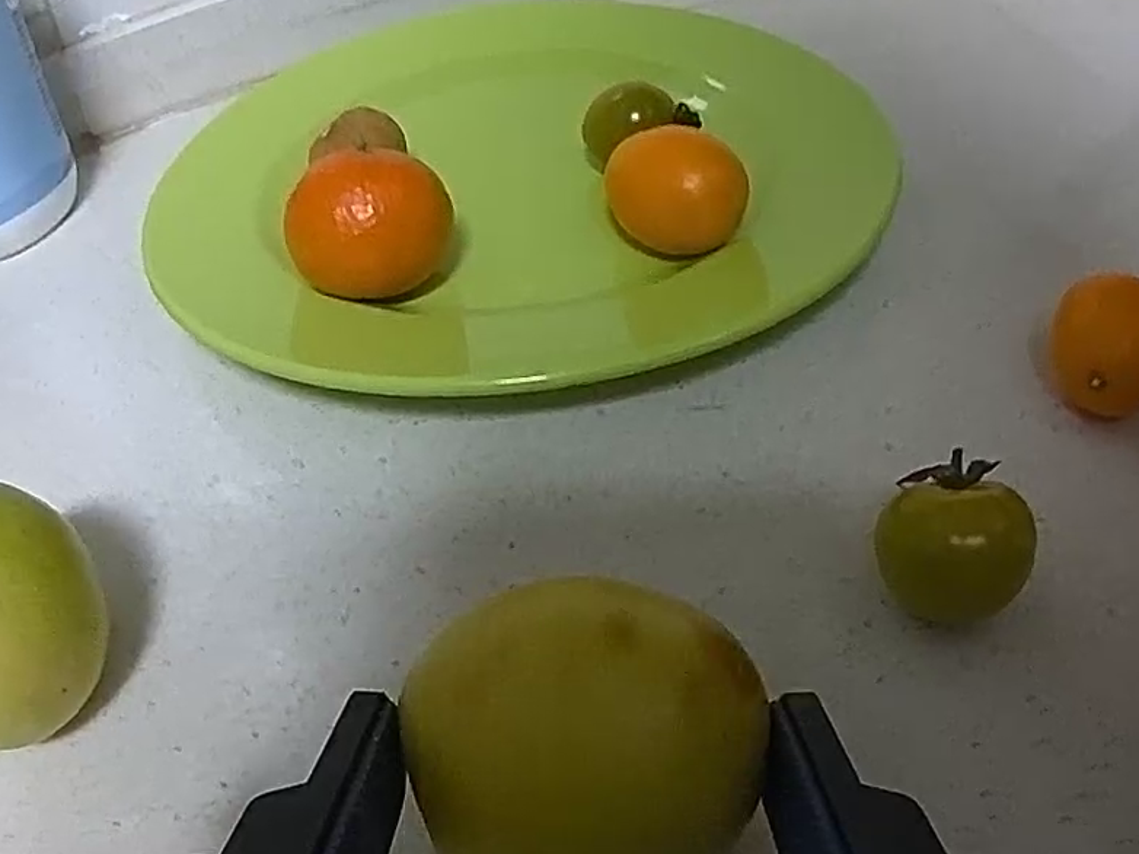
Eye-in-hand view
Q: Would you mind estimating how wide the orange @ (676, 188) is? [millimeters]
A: 36 mm
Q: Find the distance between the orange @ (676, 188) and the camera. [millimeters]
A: 205 mm
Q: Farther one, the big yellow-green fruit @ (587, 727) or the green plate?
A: the green plate
